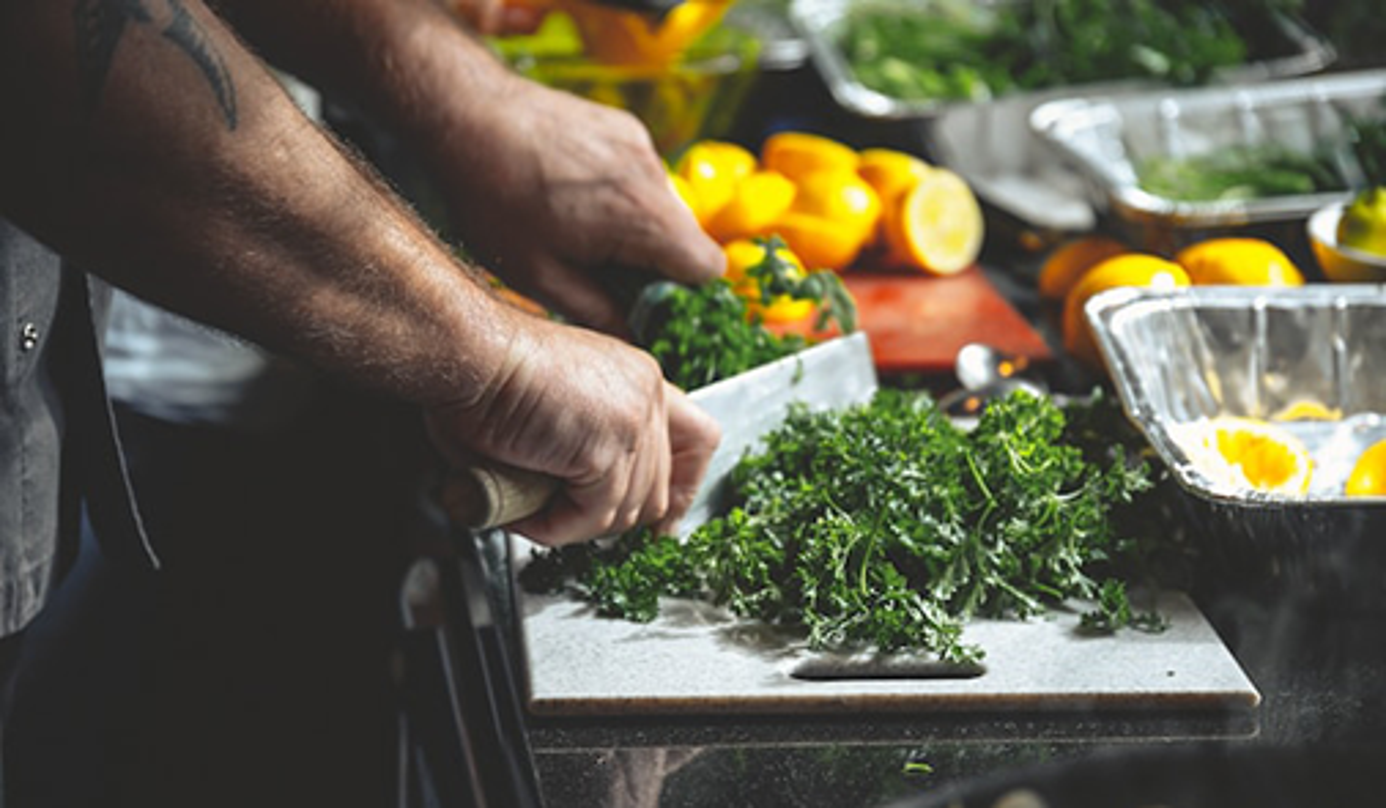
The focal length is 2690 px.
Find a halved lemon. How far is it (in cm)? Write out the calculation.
Position in the image: (1250, 456)
Opposite edges: (1184, 436), (1313, 472)
Span in pixels = √((1313 − 1184)² + (472 − 436)²) = 134 px
Real span ≈ 6.8 cm
Depth = focal length × real span / span in pixels = 2690 × 6.8 / 134 = 136.5 cm
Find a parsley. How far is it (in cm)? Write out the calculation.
Position in the image: (888, 527)
Opposite edges: (527, 571), (1146, 483)
Span in pixels = √((1146 − 527)² + (571 − 483)²) = 625 px
Real span ≈ 30.3 cm
Depth = focal length × real span / span in pixels = 2690 × 30.3 / 625 = 130.4 cm
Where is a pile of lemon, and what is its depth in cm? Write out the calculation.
Position in the image: (834, 201)
Opposite edges: (672, 173), (981, 228)
Span in pixels = √((981 − 672)² + (228 − 173)²) = 314 px
Real span ≈ 20.8 cm
Depth = focal length × real span / span in pixels = 2690 × 20.8 / 314 = 178.2 cm
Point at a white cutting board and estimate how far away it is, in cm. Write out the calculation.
Position in the image: (782, 664)
Opposite edges: (519, 587), (1236, 664)
Span in pixels = √((1236 − 519)² + (664 − 587)²) = 721 px
Real span ≈ 33.9 cm
Depth = focal length × real span / span in pixels = 2690 × 33.9 / 721 = 126.5 cm
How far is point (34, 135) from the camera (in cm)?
112.1
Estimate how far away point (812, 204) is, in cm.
176.1
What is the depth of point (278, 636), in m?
1.989
